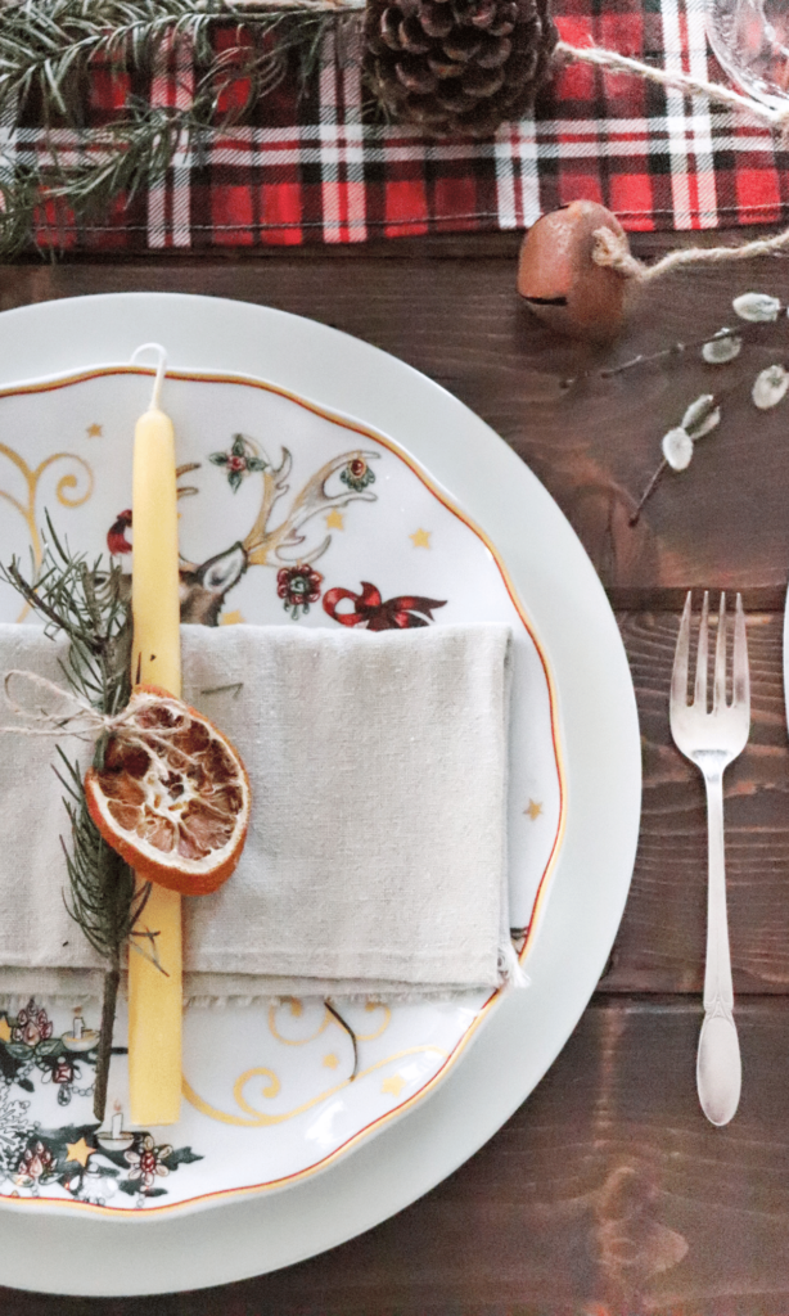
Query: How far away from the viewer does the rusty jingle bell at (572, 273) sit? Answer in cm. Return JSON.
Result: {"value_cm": 51.6}
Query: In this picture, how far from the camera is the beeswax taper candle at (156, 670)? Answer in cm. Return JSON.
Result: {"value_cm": 48.9}
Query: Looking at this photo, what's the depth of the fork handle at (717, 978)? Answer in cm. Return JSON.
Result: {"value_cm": 51.4}
